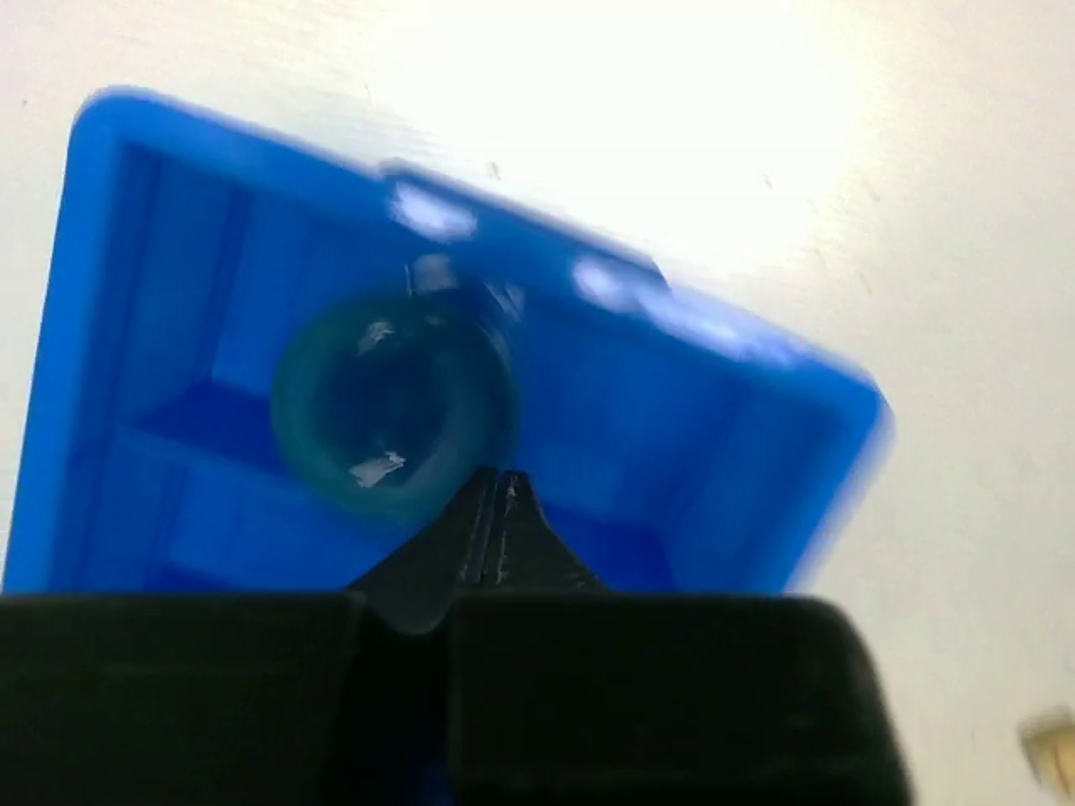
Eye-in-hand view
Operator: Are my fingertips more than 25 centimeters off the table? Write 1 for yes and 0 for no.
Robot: 0
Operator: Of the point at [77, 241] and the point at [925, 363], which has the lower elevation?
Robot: point at [925, 363]
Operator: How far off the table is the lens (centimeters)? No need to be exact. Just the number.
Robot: 24
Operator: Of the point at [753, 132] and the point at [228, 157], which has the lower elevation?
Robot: point at [753, 132]
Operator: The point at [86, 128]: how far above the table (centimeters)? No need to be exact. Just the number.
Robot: 8
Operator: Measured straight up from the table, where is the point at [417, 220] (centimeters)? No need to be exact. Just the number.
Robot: 8
